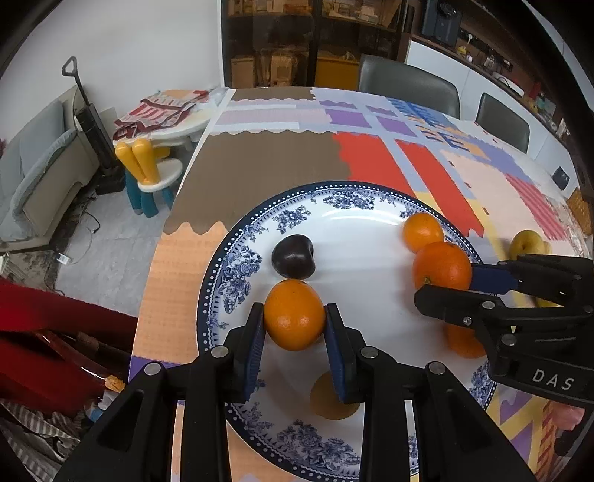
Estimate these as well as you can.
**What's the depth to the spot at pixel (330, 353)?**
about 9.1 centimetres

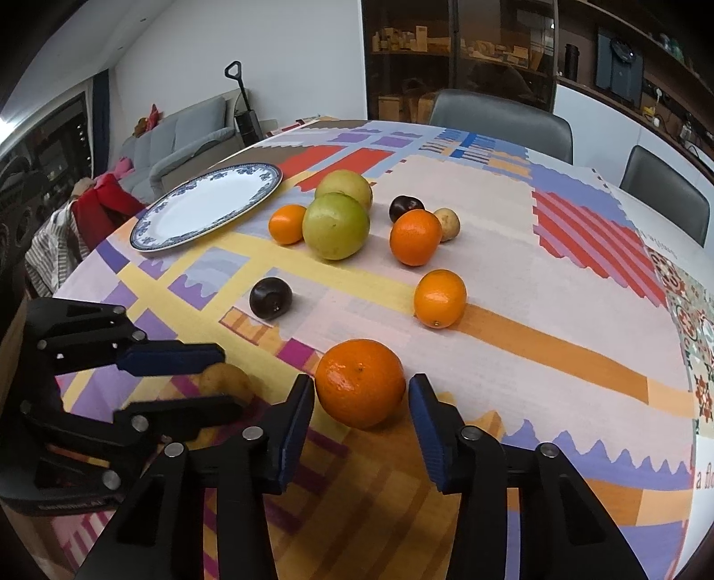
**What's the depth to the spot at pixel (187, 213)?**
about 28.8 centimetres

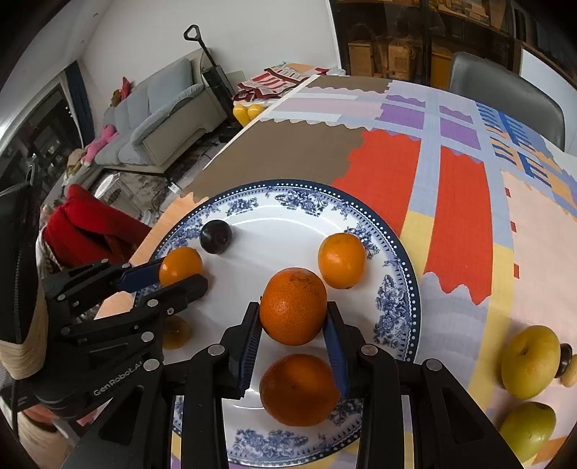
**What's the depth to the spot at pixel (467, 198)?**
about 15.6 centimetres

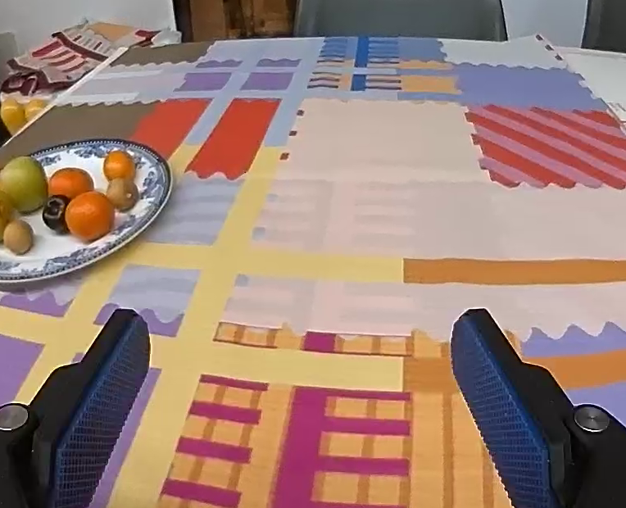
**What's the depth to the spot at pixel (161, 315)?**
about 31.9 centimetres

